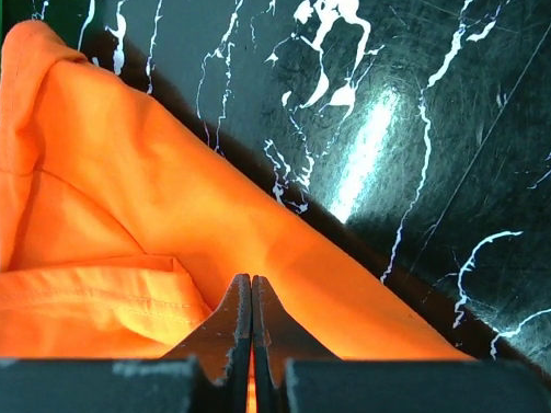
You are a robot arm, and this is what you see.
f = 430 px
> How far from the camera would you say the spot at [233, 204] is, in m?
That's 0.176 meters.
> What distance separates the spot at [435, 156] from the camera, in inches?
It's about 5.6 inches away.
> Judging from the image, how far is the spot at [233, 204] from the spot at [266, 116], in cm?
It's about 3.8 centimeters.
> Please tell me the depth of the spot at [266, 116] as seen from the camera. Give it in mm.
About 176 millimeters from the camera.
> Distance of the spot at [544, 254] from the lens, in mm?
It's about 130 millimeters away.
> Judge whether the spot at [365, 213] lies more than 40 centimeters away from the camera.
No.
